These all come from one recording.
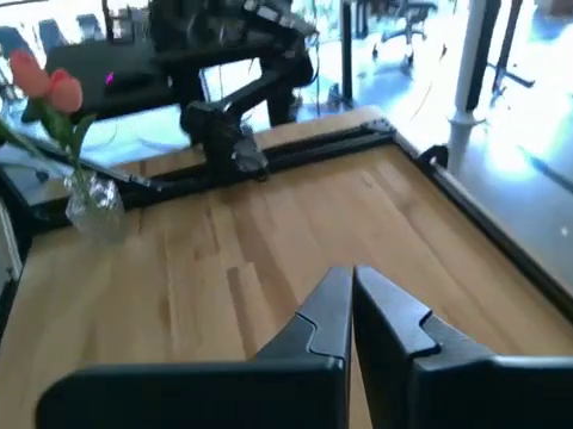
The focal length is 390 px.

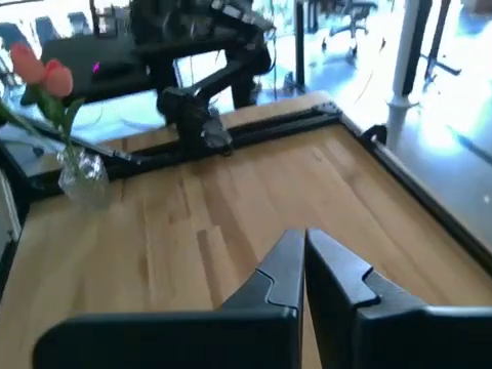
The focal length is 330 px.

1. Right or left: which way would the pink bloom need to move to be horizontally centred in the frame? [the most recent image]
right
